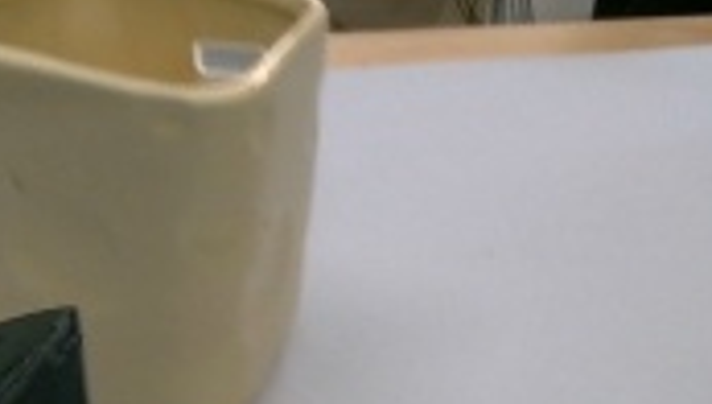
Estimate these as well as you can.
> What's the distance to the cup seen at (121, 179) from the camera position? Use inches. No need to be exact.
Roughly 8 in from the viewpoint.
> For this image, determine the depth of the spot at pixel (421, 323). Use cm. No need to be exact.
The camera is 31 cm from the spot at pixel (421, 323).
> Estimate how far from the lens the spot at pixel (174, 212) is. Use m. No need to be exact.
Its depth is about 0.20 m.
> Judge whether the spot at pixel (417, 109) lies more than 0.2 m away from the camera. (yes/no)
yes
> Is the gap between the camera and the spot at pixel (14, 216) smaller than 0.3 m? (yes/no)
yes
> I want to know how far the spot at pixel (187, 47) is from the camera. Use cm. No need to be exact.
27 cm from the camera.
